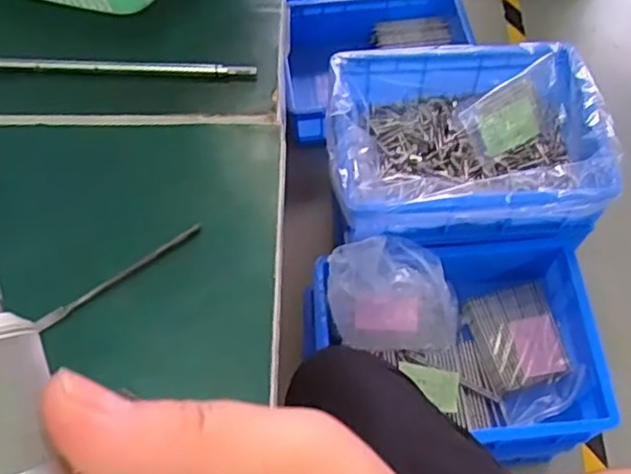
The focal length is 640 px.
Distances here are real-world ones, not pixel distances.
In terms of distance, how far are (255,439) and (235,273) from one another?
0.257 meters

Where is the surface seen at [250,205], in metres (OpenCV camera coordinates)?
(-0.039, -0.019, 0.398)

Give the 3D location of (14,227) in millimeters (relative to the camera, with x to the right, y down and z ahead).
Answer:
(-183, -5, 409)

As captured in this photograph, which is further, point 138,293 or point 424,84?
point 424,84

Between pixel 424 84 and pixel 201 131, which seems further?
pixel 424 84

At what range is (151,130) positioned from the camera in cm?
43.7

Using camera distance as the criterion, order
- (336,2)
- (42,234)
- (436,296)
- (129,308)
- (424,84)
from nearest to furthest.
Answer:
(129,308)
(42,234)
(436,296)
(424,84)
(336,2)

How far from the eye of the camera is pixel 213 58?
1.561 feet

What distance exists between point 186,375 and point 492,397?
2.256 feet

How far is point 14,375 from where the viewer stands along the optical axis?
119 millimetres

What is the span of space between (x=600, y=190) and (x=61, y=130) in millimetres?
687

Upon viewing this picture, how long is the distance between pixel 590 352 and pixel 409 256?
1.052 ft

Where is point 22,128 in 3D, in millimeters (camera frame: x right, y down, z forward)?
(-186, -68, 434)

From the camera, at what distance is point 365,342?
0.951m

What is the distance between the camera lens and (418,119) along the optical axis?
3.403 feet

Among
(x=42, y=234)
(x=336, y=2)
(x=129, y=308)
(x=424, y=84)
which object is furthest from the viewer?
(x=336, y=2)

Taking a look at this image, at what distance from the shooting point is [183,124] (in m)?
0.437

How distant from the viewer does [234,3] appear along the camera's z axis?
0.489m

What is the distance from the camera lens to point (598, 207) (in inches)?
34.16

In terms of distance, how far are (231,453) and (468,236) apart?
910mm

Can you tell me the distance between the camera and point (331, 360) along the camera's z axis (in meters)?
0.685

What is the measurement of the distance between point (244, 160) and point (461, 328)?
650 mm

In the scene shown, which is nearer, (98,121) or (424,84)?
(98,121)
